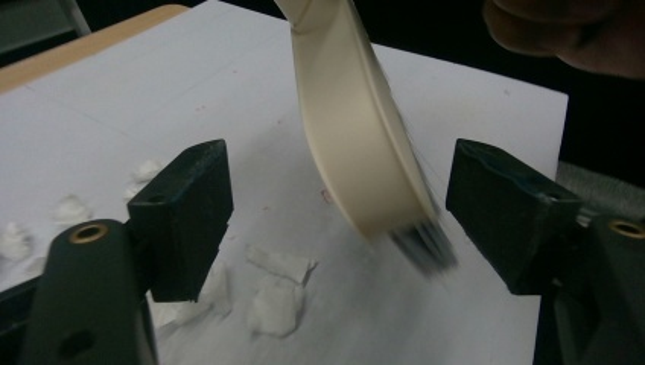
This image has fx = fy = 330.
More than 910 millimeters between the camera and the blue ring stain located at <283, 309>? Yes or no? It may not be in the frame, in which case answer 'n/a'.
n/a

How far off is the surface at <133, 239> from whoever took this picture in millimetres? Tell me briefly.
Approximately 72 millimeters.

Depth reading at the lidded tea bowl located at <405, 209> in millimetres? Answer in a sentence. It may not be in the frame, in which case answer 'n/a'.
n/a

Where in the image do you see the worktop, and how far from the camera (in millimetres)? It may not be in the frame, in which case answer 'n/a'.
<473, 84>, 371 millimeters

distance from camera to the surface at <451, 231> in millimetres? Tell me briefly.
Around 233 millimeters.

